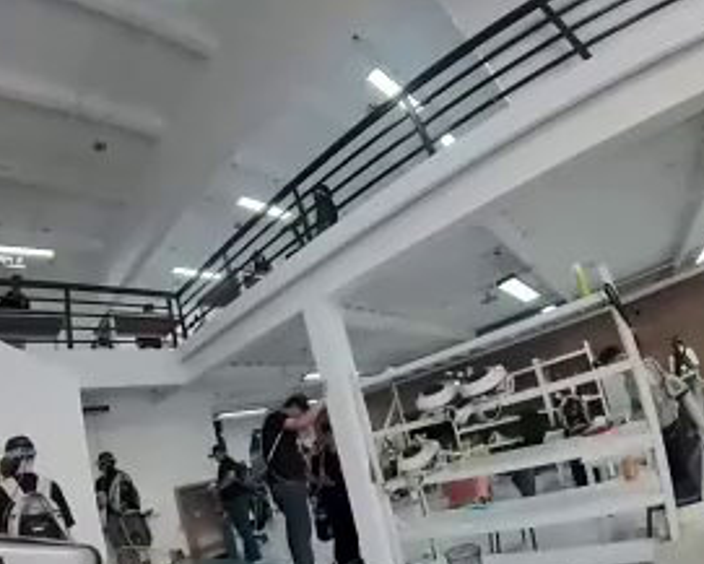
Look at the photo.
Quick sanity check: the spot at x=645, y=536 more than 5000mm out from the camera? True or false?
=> false
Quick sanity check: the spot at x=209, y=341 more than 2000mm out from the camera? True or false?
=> true
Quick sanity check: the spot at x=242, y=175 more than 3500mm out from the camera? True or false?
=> true
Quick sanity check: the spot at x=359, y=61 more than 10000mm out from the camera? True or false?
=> false
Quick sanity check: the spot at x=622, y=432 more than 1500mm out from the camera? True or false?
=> true
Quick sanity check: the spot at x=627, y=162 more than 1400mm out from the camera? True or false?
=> true
